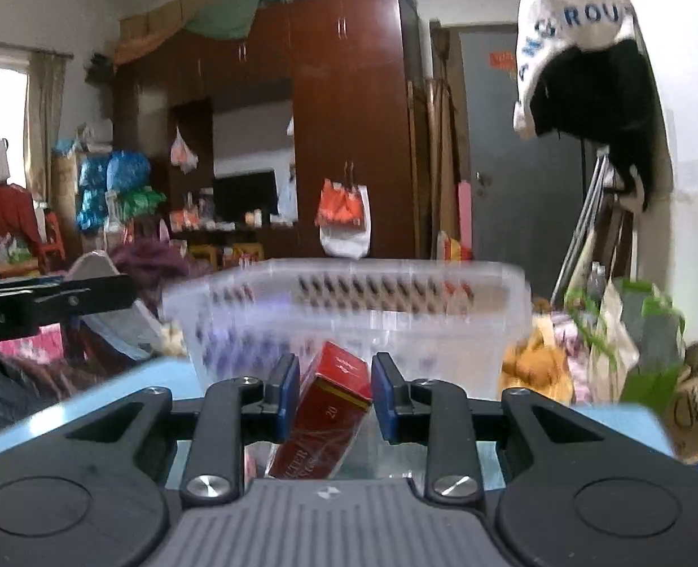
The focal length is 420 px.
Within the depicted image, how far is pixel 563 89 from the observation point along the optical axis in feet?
3.542

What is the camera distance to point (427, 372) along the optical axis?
0.815 feet

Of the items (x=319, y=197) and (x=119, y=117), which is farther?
(x=119, y=117)

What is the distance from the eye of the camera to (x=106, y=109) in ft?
11.145

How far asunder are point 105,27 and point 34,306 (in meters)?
4.610

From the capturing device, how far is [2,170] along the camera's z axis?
226.6cm

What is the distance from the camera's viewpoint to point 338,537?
0.050 metres

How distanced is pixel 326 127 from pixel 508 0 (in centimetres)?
169.5

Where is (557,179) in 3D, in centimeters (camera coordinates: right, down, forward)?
(136.1, -66.1, 243.7)

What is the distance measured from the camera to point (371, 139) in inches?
97.92

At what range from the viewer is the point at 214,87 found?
2816 millimetres

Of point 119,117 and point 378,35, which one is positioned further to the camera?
point 119,117

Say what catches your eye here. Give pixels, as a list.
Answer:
- tilted red carton [326,414]
- blue table [58,414]
- clear basket [357,316]

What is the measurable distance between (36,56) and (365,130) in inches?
126.03

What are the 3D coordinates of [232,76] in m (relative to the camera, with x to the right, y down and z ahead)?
(-0.852, -1.514, 2.740)

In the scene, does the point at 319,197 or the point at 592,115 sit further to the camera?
the point at 319,197

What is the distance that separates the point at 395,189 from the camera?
8.215 ft

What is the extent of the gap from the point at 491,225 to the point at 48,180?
3.735m
